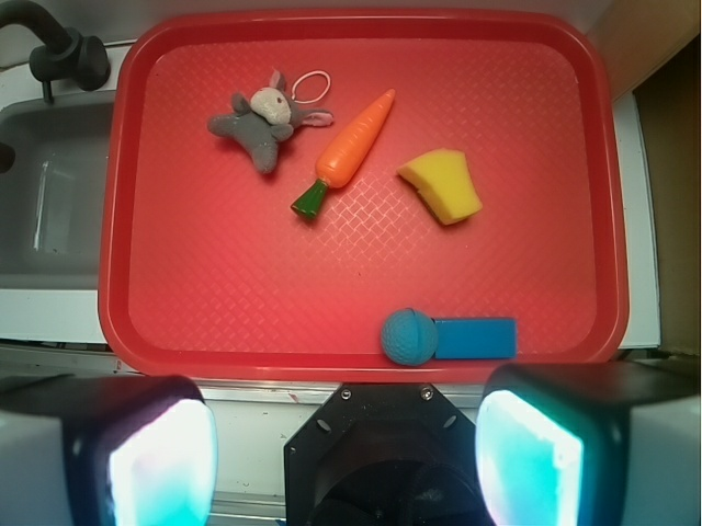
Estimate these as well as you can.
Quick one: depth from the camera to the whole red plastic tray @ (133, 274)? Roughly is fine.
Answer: 0.26 metres
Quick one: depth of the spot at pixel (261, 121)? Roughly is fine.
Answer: 0.25 metres
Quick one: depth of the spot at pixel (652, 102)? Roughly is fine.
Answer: 0.26 metres
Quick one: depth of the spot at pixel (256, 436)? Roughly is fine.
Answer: 0.25 metres
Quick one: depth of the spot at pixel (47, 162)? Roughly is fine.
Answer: 0.28 metres
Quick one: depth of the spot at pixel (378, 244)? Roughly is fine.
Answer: 0.26 metres
